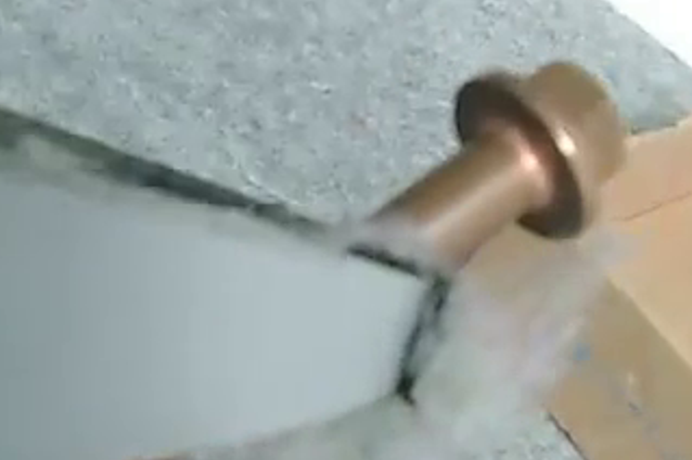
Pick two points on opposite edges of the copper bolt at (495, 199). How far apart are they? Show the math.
Actual size ≈ 2.6 cm
Endpoints: (444, 273), (585, 72)
Size in the image = √((585 - 444)² + (273 - 72)²) = 246 px
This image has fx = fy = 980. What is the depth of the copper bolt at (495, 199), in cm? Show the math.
Distance = focal length × actual size / size in the image = 980 × 2.6 / 246 = 10.4 cm
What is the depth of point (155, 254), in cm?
6.4
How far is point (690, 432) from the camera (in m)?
0.260
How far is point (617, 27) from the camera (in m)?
0.441
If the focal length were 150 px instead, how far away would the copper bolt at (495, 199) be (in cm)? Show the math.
Distance = focal length × actual size / size in the image = 150 × 2.6 / 246 = 1.6 cm
